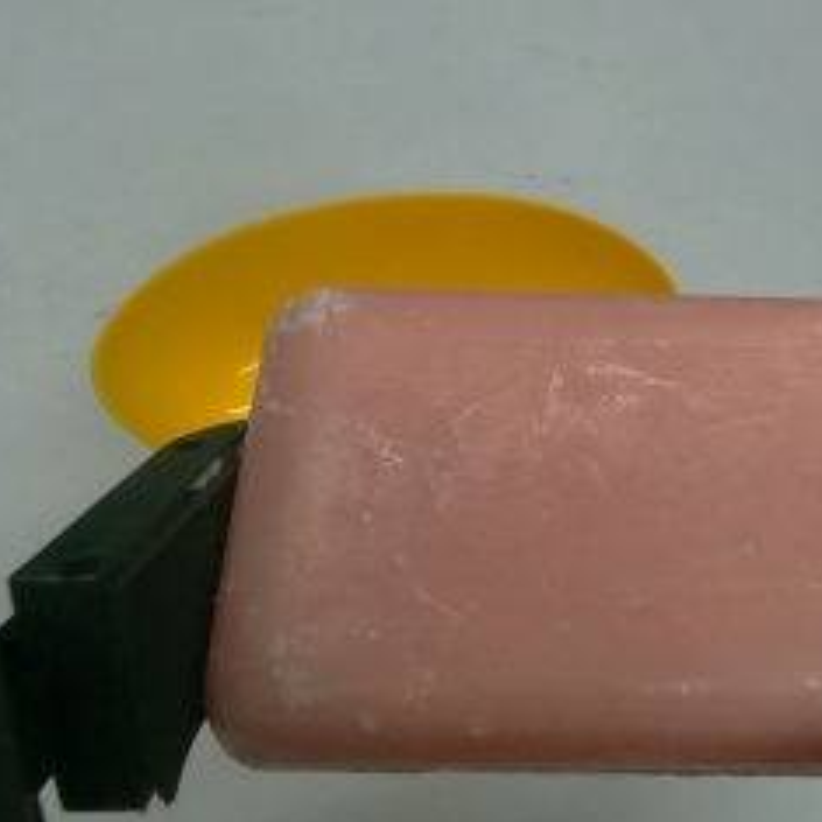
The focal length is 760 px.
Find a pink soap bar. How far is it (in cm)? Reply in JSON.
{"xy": [596, 557], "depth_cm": 7.2}
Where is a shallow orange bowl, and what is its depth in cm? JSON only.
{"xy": [424, 239], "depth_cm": 19.0}
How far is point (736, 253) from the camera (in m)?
0.26
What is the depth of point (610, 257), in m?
0.19
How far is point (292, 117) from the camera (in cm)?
27.6
